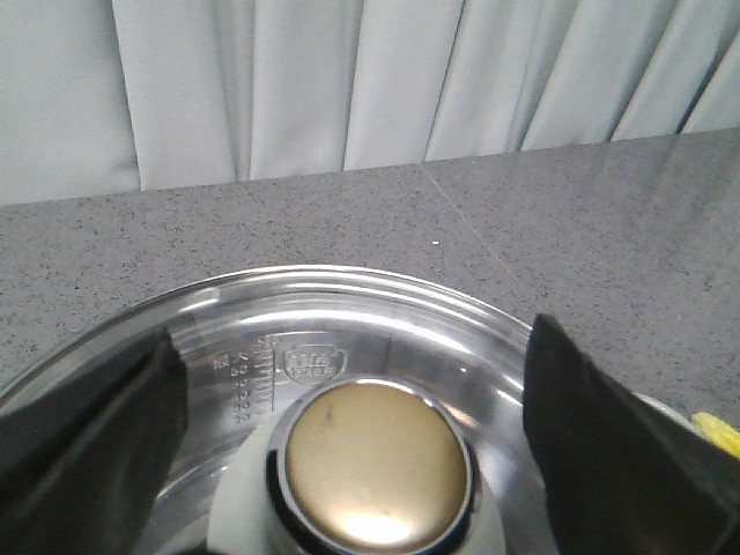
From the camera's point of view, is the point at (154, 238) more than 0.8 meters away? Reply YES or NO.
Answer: NO.
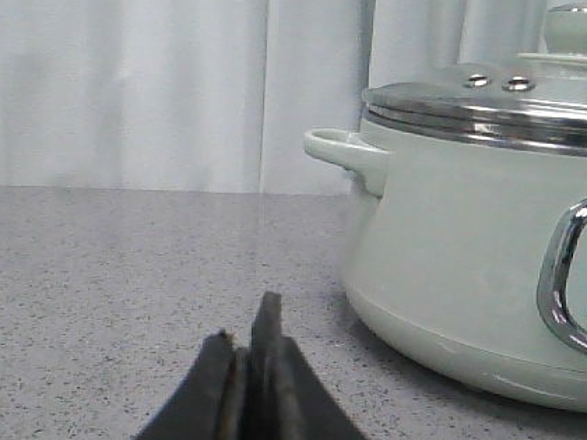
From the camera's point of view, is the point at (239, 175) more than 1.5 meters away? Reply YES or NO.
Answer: NO.
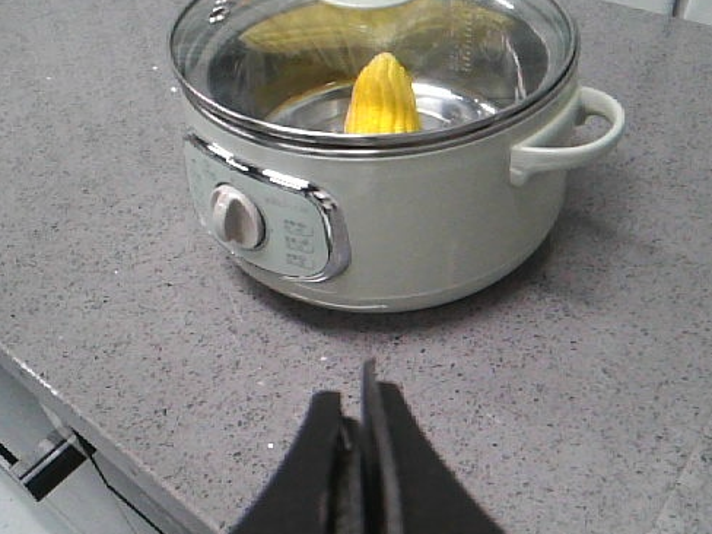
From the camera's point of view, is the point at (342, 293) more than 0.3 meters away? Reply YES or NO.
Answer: YES.
